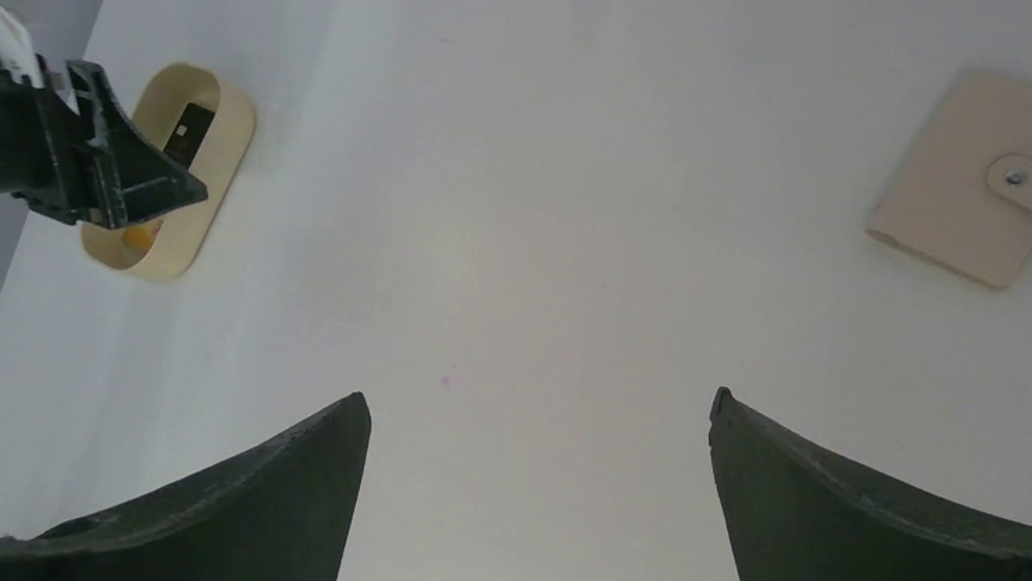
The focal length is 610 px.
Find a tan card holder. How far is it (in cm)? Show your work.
Position in the image: (983, 193)
Edges: (952, 268), (1029, 85)
Span in the image = sqrt((1029 - 952)^2 + (268 - 85)^2) = 199 px
Real span ≈ 11.0 cm
Distance = focal length * real span / span in the image = 610 * 11.0 / 199 = 33.7 cm
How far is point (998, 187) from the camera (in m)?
0.322
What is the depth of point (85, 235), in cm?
52.8
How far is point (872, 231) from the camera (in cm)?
34.7
